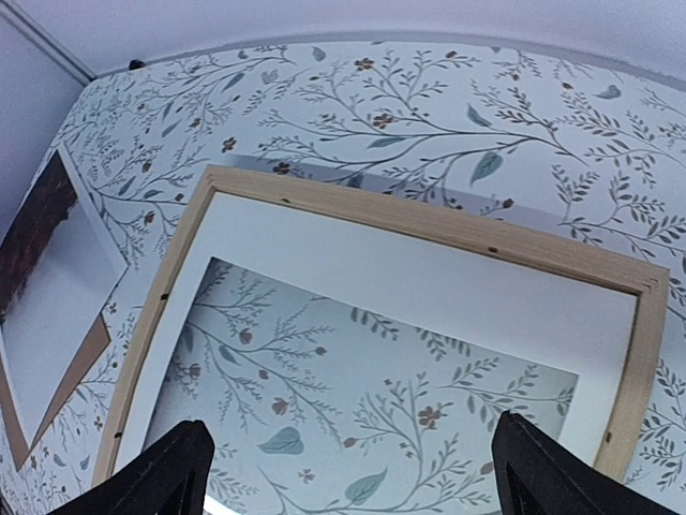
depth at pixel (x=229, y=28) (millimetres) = 379
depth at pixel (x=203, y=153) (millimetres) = 330
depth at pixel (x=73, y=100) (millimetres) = 573
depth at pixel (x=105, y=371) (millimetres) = 284
